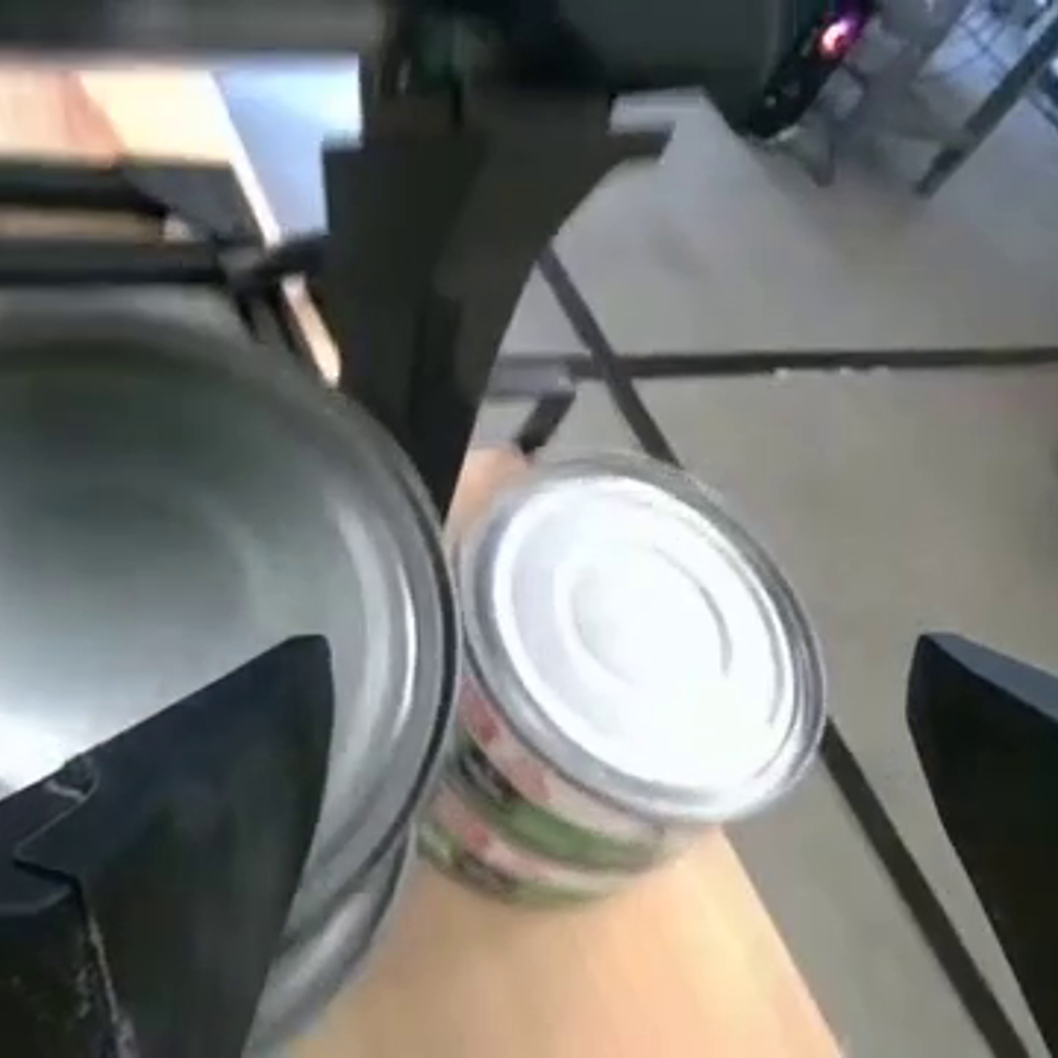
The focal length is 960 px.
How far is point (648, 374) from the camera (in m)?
2.016
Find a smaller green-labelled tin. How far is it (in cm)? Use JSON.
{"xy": [636, 692], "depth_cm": 19.0}
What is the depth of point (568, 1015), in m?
0.208
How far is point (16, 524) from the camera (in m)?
0.114
